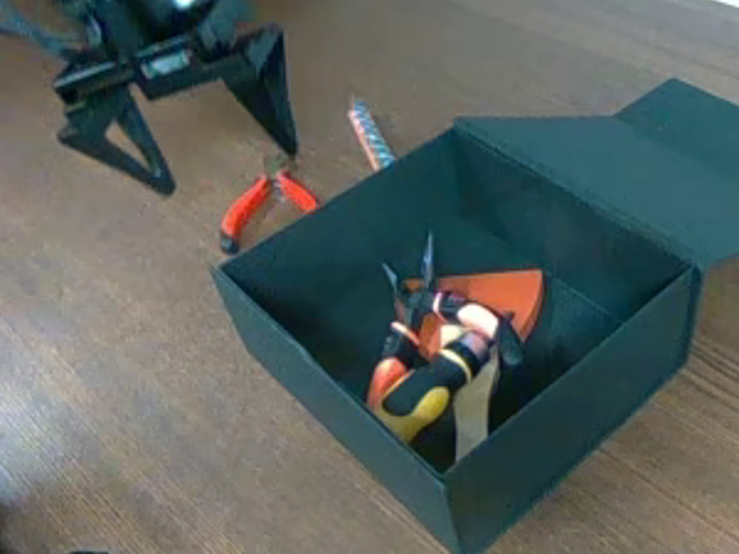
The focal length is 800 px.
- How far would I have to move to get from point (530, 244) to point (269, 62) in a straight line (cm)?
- 19.8 cm
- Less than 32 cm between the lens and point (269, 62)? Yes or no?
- No
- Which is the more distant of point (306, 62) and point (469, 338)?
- Point (306, 62)
